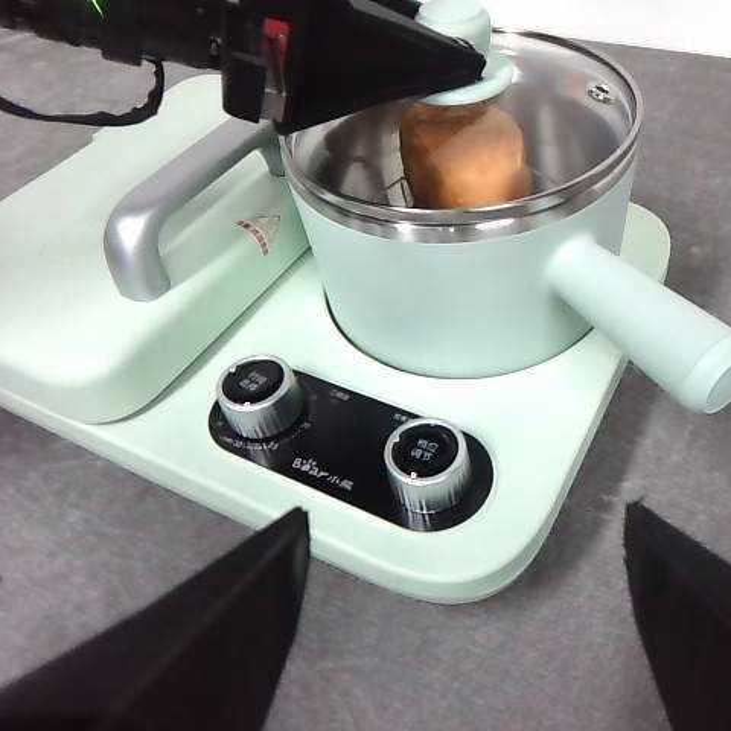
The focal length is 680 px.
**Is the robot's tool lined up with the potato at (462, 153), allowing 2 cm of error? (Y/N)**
N

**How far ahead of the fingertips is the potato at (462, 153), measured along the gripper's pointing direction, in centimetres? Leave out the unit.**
20.7

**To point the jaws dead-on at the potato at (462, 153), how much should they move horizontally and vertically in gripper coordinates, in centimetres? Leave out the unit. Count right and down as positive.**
[-0.1, -4.9]

